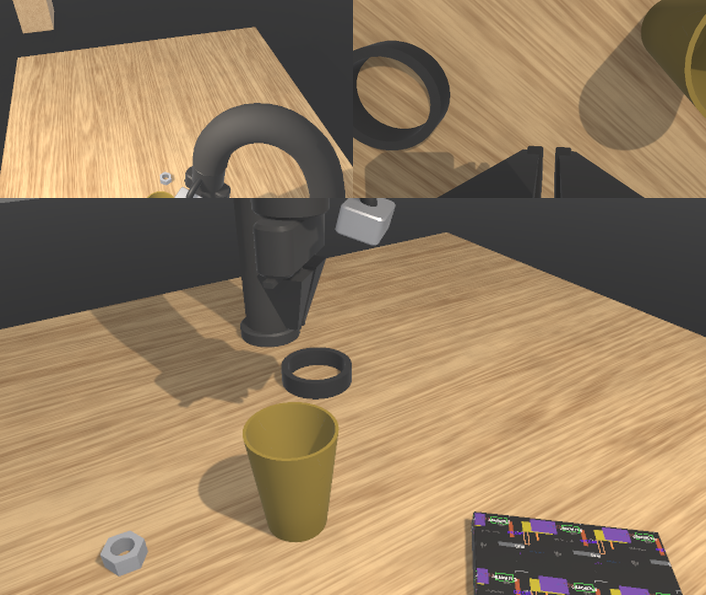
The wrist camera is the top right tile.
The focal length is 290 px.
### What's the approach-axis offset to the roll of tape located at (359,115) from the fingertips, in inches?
Close to 5.3 inches.

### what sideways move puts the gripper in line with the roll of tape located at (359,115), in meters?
I'd say 0.172 meters left.

